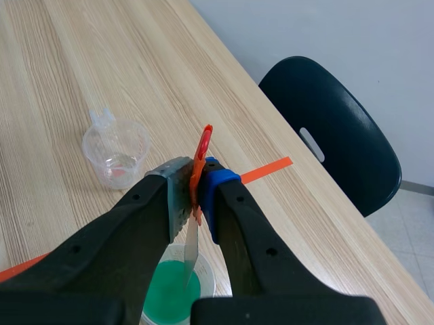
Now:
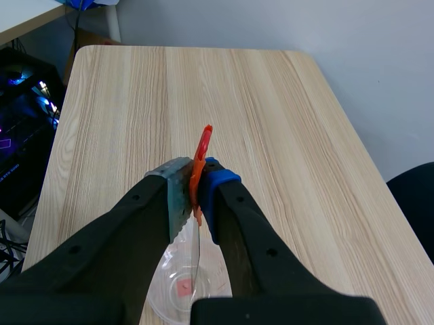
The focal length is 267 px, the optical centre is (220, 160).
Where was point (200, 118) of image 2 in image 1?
[97, 55]
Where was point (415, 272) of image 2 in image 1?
[278, 131]
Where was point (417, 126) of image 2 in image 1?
[276, 46]
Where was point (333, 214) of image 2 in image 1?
[220, 106]
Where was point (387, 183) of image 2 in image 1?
[258, 85]
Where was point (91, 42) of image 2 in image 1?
out of view
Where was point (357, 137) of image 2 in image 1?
[230, 54]
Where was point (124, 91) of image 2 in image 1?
[10, 37]
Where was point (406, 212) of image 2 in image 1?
[273, 102]
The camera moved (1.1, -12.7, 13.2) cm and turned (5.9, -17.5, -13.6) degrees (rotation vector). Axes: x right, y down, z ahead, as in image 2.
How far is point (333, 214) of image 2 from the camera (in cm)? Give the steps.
In image 1: (220, 106)
Lens distortion: small
Without the rotation = (220, 106) rotated by (-5.9, 17.5, 13.6) degrees = (313, 143)
Parallax in y = 143 - 214 = -71 px
Pixels from centre = 143 - 160 = -17 px
Depth = (focal length * move down - pixels from centre * move ahead) / parallax = (267 * (-12.7) - (-17) * 13.2) / (-71) = (-3390.9 - (-224.4)) / (-71) = -3166.5 / (-71) = 44.6 cm
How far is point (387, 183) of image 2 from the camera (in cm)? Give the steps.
In image 1: (258, 85)
Lens distortion: small
Without the rotation = (258, 85) rotated by (-5.9, 17.5, 13.6) degrees = (361, 130)
Parallax in y = 130 - 183 = -53 px
Pixels from centre = 130 - 160 = -30 px
Depth = (focal length * move down - pixels from centre * move ahead) / parallax = (267 * (-12.7) - (-30) * 13.2) / (-53) = (-3390.9 - (-396)) / (-53) = -2994.9 / (-53) = 56.5 cm
